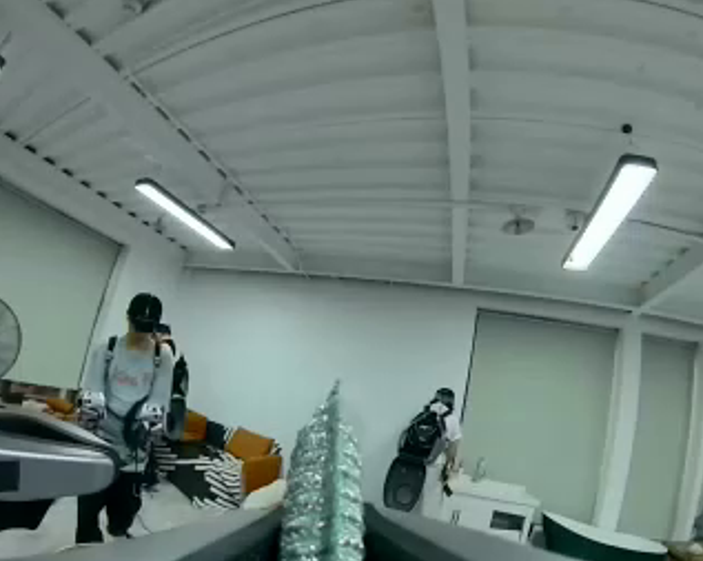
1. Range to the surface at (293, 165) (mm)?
2513 mm
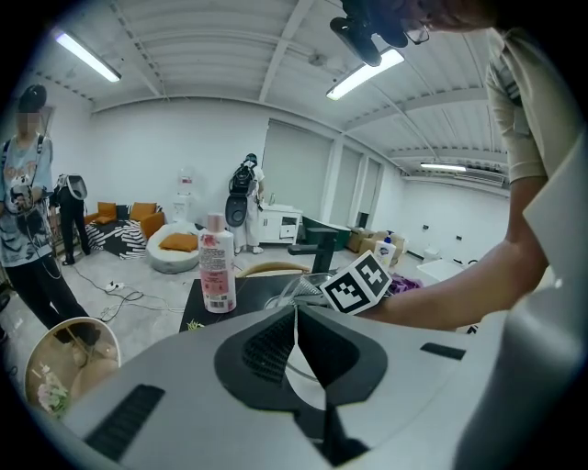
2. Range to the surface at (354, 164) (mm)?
3255 mm
